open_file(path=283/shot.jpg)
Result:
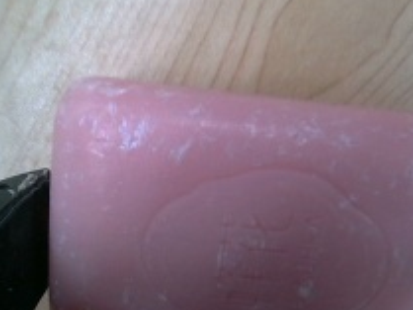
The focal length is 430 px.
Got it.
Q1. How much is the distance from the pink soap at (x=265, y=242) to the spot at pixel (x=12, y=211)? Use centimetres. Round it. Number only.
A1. 4

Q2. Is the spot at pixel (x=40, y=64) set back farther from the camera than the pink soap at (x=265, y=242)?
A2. yes

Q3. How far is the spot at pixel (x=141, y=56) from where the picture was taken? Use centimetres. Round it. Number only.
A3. 10

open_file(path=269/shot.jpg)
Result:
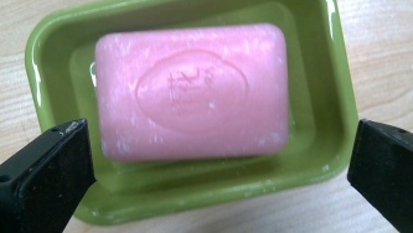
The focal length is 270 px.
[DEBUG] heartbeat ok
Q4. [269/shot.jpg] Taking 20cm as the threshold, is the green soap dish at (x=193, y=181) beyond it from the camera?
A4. no

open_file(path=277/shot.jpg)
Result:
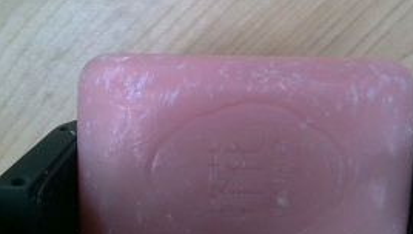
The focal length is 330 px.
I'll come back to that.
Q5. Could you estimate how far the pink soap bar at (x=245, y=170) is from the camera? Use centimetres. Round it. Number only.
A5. 7

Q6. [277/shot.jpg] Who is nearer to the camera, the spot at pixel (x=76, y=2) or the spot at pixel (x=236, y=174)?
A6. spot at pixel (x=236, y=174)

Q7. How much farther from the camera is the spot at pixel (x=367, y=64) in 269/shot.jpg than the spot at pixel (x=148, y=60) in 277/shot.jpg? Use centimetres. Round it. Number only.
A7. 8

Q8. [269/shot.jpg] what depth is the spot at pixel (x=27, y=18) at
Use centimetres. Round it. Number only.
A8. 14

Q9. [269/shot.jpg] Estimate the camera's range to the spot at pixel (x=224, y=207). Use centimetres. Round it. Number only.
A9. 15

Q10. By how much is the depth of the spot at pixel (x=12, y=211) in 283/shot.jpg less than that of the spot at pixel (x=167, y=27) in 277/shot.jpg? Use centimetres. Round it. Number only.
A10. 5

